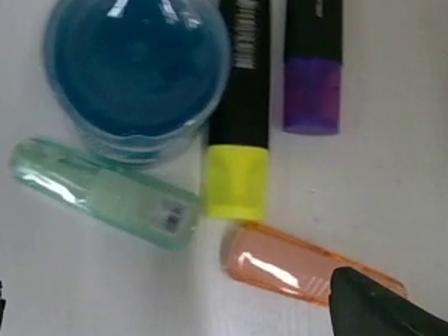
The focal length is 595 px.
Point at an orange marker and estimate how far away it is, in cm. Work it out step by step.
Location: (310, 269)
Opposite edges: (302, 301), (322, 247)
Size in the image = √((322 - 302)² + (301 - 247)²) = 58 px
Real size ≈ 2.5 cm
Distance = focal length × real size / size in the image = 595 × 2.5 / 58 = 25.6 cm
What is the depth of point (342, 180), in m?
0.28
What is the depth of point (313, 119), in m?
0.27
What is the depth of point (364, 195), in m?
0.28
